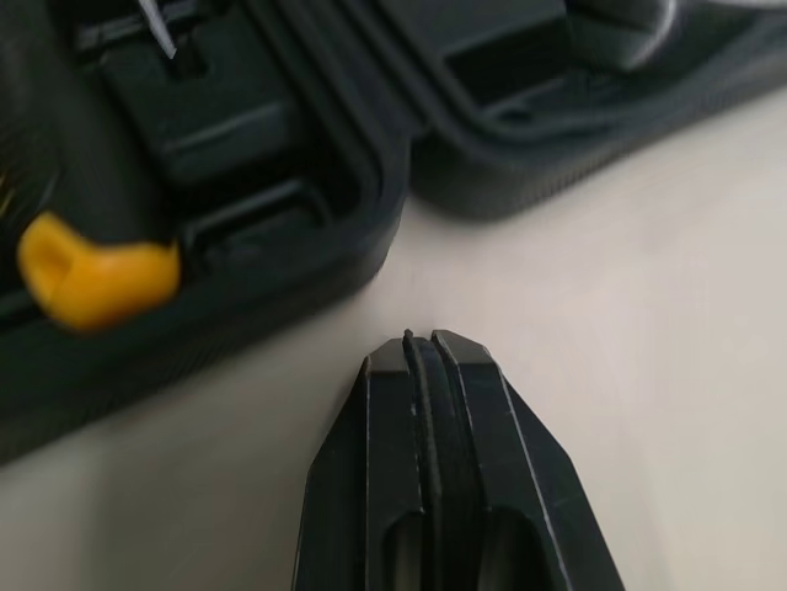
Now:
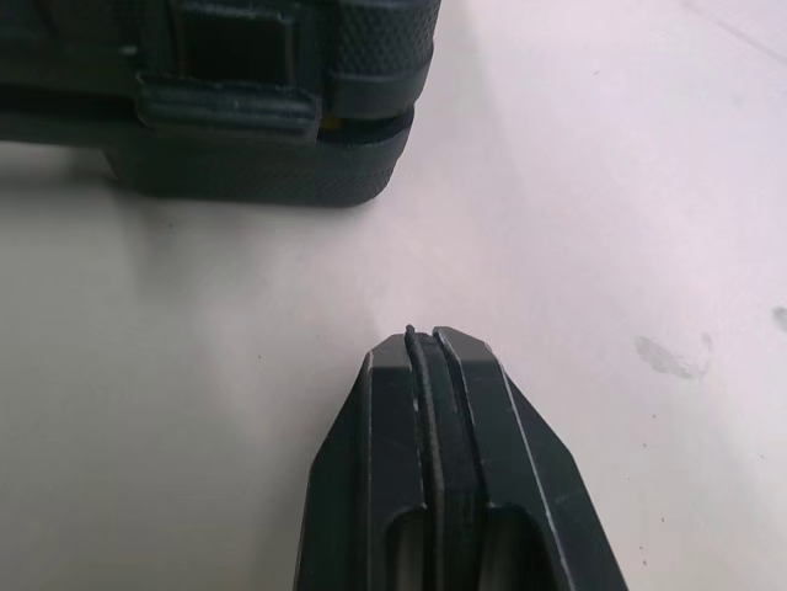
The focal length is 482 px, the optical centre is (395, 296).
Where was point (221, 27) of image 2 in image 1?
moved
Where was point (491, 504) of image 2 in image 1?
on the gripper
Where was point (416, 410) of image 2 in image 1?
on the gripper
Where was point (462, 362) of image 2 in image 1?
on the gripper
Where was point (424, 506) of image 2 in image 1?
on the gripper
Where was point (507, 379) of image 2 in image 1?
on the gripper
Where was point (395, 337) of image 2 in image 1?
on the gripper
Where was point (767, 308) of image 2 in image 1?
out of view
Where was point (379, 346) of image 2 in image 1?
on the gripper
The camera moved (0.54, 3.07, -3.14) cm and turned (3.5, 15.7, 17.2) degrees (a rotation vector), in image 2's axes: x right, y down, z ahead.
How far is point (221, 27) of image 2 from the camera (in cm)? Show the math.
Same point in image 1: it moved, so can't triangulate
Depth by eye ≈ 7.0 cm
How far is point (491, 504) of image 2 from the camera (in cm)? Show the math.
Same point in image 1: it moves with the camera, so can't triangulate
Depth by eye ≈ 5.5 cm
